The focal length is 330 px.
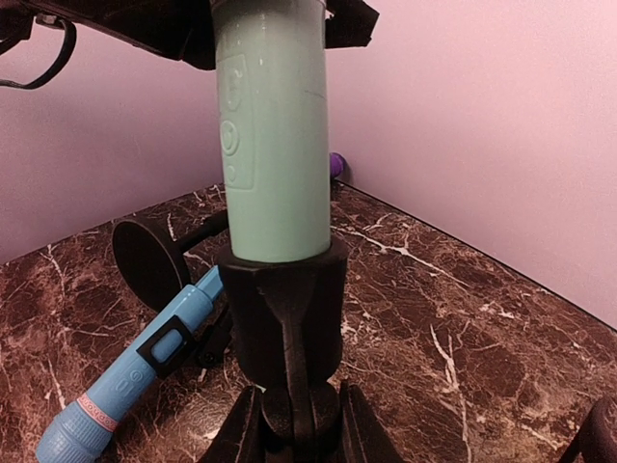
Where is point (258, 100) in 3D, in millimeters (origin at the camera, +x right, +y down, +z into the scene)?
(-11, -35, 82)

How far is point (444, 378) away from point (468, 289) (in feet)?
0.441

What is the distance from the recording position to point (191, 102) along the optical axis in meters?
0.556

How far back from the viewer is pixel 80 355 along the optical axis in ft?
0.886

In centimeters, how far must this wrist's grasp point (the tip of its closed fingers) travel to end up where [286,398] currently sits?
1.7

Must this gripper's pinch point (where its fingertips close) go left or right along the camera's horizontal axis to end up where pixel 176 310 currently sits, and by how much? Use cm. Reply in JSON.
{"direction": "left", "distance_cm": 10.1}

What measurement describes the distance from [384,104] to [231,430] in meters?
0.530

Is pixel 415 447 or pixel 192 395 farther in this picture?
pixel 192 395

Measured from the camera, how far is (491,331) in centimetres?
29.7

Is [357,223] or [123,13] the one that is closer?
[123,13]

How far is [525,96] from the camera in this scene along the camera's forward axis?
12.54 inches

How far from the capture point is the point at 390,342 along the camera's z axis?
297 millimetres

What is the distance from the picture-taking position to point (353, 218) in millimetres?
494

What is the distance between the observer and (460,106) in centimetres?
39.9

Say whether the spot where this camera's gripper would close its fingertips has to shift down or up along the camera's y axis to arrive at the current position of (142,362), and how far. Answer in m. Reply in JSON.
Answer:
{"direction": "down", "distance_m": 0.047}

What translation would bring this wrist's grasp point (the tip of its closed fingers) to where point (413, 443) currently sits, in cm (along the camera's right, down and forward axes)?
(8.7, 11.0, 11.5)

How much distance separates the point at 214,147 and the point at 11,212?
0.408 meters

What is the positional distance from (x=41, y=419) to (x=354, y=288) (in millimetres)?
353

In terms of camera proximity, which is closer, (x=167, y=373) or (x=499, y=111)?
(x=167, y=373)

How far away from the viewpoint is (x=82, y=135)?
44.9cm

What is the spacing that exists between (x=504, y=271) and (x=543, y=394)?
188 mm

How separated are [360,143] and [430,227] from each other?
0.675 feet

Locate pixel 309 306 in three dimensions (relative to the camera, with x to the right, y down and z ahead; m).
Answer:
(0.003, 0.021, 0.090)

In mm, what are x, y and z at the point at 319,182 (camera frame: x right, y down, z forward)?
(6, -14, 94)

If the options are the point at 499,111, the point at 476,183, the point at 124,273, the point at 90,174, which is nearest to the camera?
the point at 124,273

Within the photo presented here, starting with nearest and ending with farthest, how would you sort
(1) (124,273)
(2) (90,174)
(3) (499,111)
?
(1) (124,273), (3) (499,111), (2) (90,174)

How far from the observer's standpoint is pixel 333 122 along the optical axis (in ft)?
2.019
